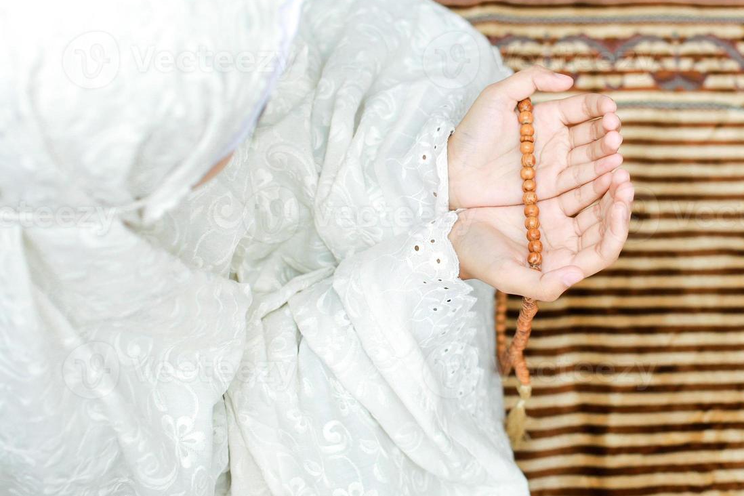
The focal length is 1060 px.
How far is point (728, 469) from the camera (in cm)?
110.5
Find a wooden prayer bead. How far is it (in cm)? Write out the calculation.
Location: (535, 260)
Edges: (514, 445), (529, 101)
Size in the image = sqrt((529 - 514)**2 + (445 - 101)**2) = 344 px
Actual size ~ 28.0 cm
Depth = focal length * actual size / size in the image = 1060 * 28.0 / 344 = 86.3 cm
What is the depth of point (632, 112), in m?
1.170
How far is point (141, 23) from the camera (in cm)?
60.4
